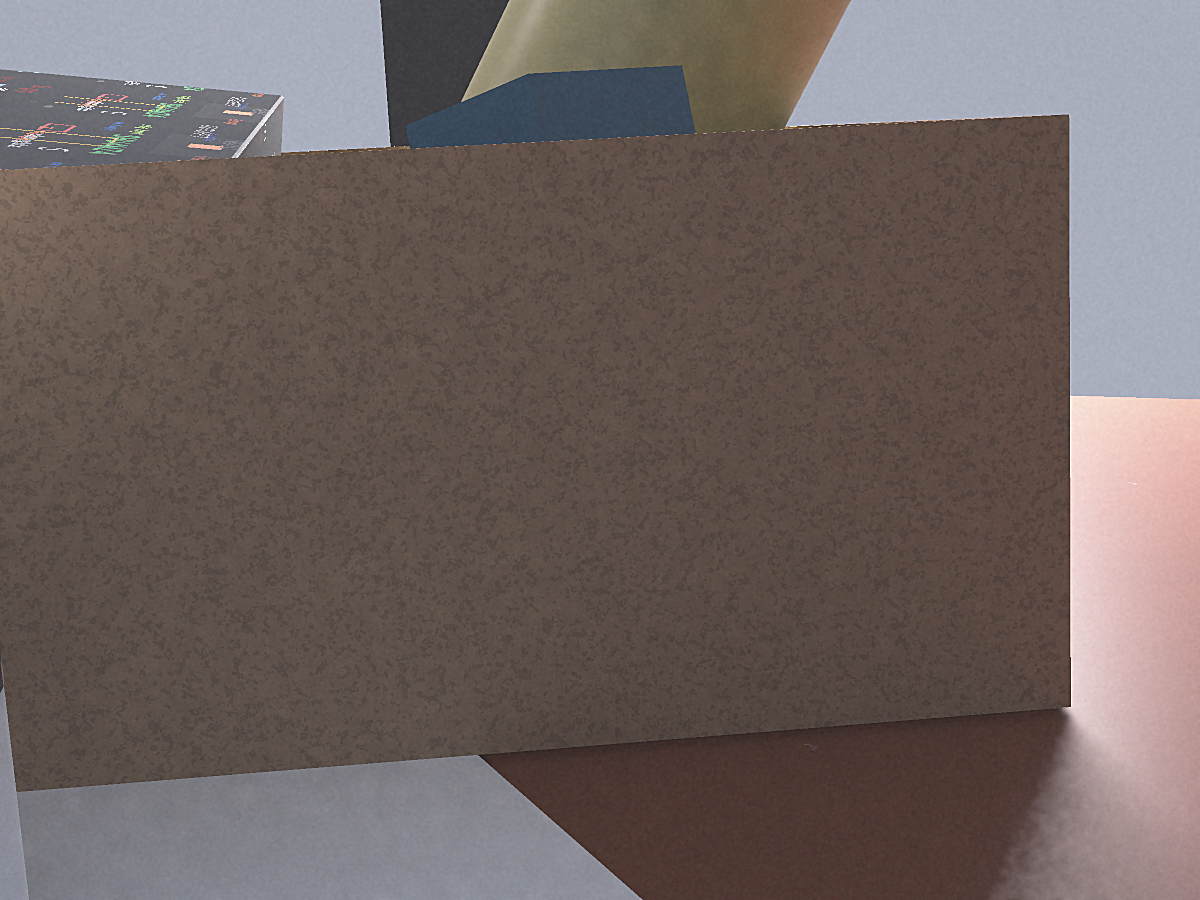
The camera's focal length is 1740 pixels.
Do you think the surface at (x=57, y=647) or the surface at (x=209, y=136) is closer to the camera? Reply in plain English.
The surface at (x=57, y=647).
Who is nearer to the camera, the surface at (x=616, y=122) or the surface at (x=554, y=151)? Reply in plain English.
I'd say the surface at (x=554, y=151).
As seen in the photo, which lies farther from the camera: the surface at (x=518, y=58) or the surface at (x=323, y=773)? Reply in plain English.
The surface at (x=518, y=58) is further.
